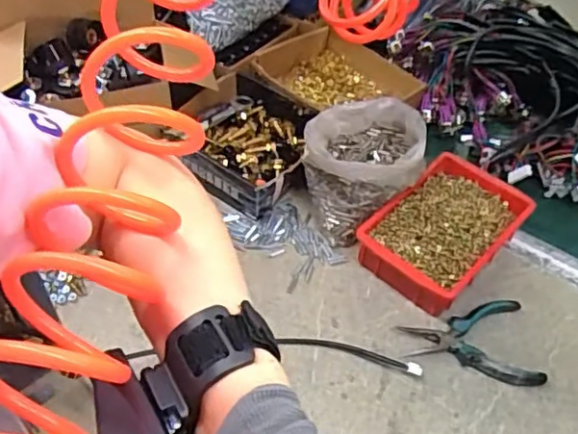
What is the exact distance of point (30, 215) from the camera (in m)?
0.282

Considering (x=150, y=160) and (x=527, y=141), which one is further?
(x=527, y=141)

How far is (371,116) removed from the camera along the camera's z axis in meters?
0.769

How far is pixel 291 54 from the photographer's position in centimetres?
100.6

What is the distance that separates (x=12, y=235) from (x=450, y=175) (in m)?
0.637

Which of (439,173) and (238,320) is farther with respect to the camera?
(439,173)

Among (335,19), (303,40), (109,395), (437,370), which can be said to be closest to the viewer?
(109,395)

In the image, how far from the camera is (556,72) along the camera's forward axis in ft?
3.086

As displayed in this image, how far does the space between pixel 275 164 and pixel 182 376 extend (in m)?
0.592

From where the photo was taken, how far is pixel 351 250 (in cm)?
78.1

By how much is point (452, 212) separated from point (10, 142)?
572mm

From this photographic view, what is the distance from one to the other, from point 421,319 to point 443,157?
0.227m

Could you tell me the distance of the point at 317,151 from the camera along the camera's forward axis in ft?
2.413

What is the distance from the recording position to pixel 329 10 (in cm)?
55.9

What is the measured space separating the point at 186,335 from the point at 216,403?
3.4 centimetres

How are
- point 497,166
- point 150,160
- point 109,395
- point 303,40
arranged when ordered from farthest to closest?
1. point 303,40
2. point 497,166
3. point 150,160
4. point 109,395

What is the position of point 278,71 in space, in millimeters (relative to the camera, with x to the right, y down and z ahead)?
(-19, -242, 1006)

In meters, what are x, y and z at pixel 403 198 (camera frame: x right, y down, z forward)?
(0.141, -0.023, 0.767)

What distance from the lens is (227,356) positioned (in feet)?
0.891

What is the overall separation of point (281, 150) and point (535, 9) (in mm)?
530

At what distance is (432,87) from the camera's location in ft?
3.028

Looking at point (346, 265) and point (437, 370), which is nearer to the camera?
point (437, 370)

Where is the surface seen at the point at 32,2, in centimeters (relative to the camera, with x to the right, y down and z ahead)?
(-35.9, -30.0, 81.6)
